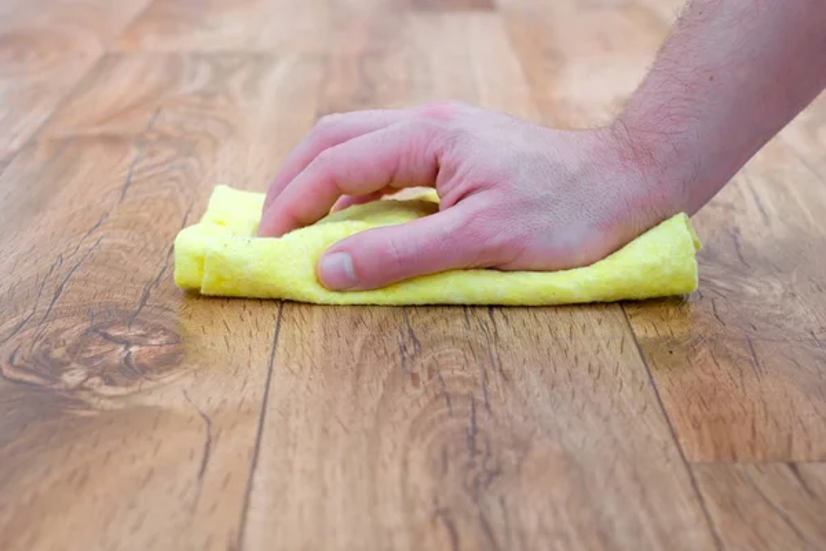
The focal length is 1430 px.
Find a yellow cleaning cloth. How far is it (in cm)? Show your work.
Position in the image: (299, 252)
Opposite edges: (175, 248), (695, 277)
Span in the image = sqrt((695 - 175)^2 + (277 - 248)^2) = 521 px
Real span ≈ 22.5 cm
Depth = focal length * real span / span in the image = 1430 * 22.5 / 521 = 61.8 cm
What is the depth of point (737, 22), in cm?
61.6
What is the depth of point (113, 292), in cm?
63.4
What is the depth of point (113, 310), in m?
0.620
